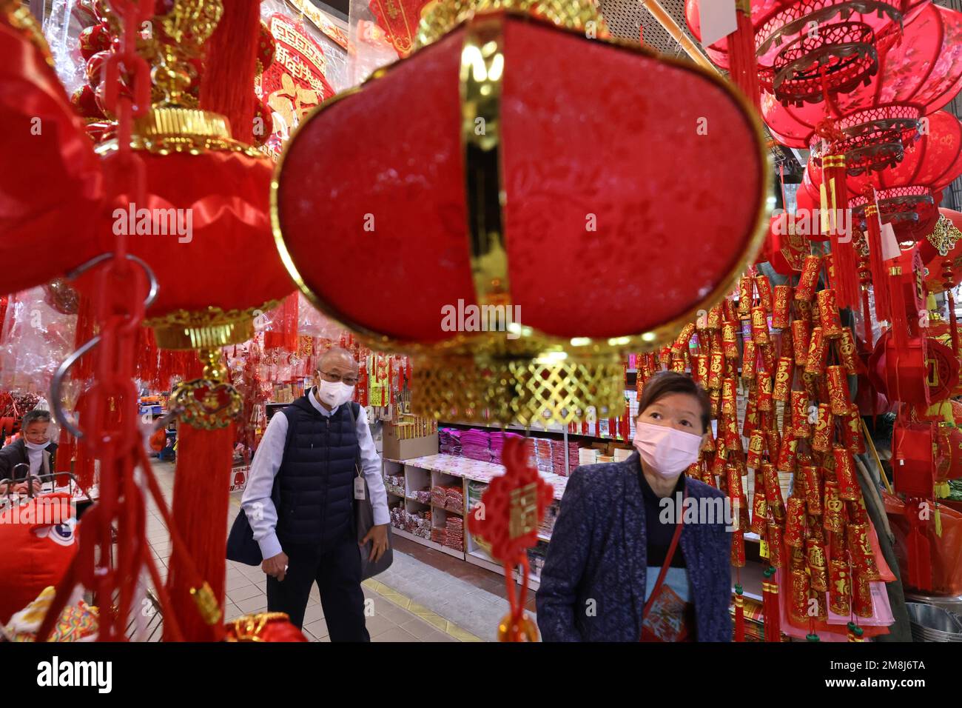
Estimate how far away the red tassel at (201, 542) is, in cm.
53.6
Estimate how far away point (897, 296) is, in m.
1.605
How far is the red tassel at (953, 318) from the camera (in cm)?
199.7
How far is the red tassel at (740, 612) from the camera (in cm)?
201.0
